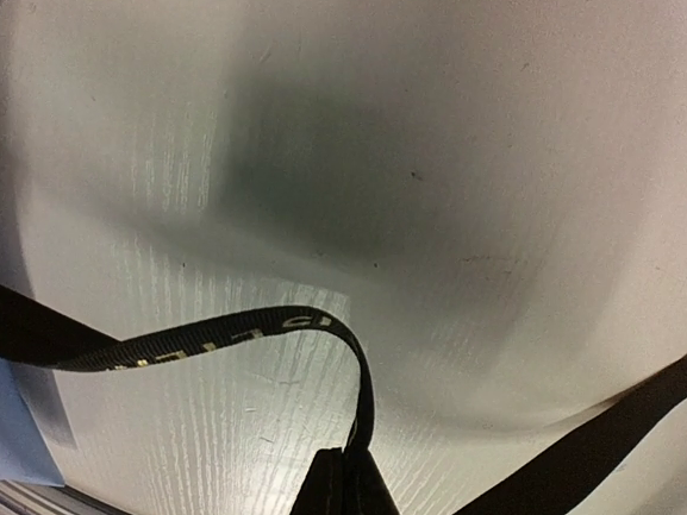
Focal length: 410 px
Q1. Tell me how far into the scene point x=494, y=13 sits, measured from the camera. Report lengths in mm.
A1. 76

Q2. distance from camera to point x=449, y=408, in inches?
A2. 4.9

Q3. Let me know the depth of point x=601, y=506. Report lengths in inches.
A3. 6.0

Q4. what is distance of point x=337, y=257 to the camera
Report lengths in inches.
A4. 4.1

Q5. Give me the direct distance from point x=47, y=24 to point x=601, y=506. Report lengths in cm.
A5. 29.4

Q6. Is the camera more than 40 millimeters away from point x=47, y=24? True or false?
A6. true

